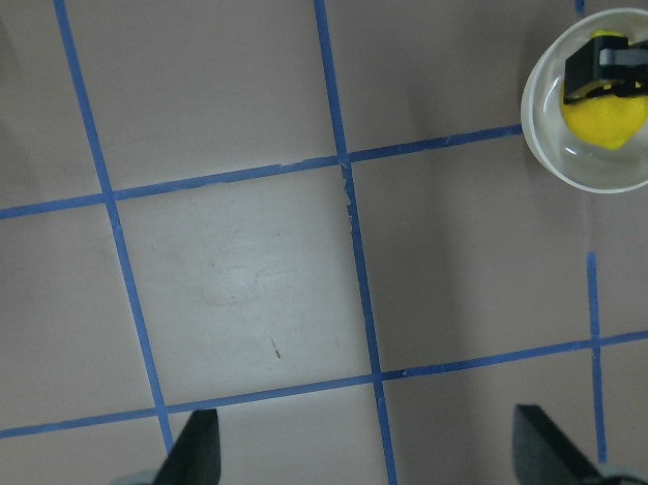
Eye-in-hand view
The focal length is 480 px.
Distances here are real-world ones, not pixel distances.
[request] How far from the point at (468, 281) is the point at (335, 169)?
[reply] About 183 millimetres
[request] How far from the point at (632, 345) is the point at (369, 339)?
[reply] About 290 millimetres
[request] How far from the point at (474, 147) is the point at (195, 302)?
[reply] About 328 millimetres
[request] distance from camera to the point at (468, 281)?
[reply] About 506 millimetres
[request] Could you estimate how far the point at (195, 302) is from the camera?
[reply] About 507 millimetres
